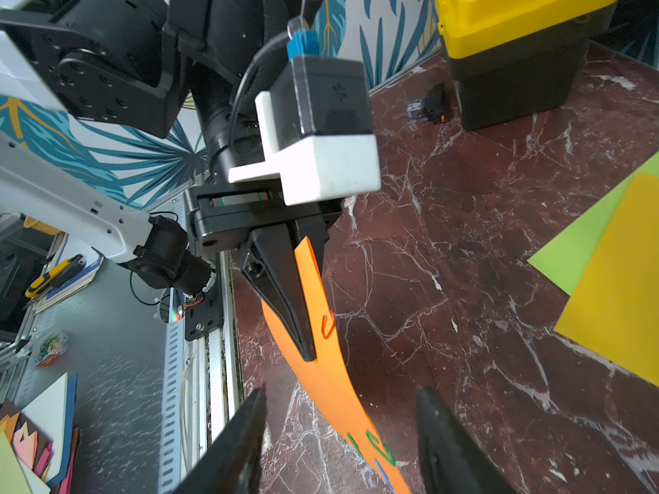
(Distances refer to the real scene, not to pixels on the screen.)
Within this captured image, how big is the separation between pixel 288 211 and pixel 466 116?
0.389m

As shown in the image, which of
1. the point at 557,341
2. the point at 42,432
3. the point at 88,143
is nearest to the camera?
the point at 557,341

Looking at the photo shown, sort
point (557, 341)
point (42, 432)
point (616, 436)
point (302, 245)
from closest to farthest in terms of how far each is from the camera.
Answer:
1. point (302, 245)
2. point (616, 436)
3. point (557, 341)
4. point (42, 432)

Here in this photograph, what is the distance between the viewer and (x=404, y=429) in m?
0.304

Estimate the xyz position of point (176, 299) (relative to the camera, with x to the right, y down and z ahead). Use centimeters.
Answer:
(-29.0, 9.3, 53.8)

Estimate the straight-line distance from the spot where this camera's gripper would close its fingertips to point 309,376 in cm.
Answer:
9.7

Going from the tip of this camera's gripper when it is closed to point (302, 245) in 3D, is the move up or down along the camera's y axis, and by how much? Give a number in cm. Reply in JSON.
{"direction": "up", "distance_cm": 5.0}

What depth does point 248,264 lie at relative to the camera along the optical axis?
185 millimetres

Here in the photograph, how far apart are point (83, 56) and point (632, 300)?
0.482 metres

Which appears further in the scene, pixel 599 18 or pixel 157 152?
pixel 157 152

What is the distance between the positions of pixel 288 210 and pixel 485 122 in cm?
40.8

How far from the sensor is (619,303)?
0.274 metres

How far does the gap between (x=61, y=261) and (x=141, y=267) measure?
568 mm

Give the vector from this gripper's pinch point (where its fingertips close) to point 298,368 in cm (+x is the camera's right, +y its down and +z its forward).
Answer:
(-2.5, 3.0, 10.1)

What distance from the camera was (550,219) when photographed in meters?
0.337

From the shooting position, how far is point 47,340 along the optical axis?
60.7 cm

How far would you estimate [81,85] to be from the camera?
168 mm

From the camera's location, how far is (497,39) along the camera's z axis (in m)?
0.319

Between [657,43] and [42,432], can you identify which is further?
[42,432]

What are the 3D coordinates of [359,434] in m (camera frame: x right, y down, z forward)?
(0.017, 0.100, 0.159)

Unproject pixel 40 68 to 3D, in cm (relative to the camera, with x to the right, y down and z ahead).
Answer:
(-16.8, -9.7, 16.6)

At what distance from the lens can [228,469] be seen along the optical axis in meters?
0.066

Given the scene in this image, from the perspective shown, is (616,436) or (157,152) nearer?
(616,436)

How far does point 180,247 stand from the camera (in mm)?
439

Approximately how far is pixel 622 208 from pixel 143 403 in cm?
71.0

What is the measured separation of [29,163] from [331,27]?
1.749ft

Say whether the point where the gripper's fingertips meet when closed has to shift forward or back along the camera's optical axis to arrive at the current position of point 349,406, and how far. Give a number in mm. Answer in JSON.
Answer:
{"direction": "forward", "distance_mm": 61}
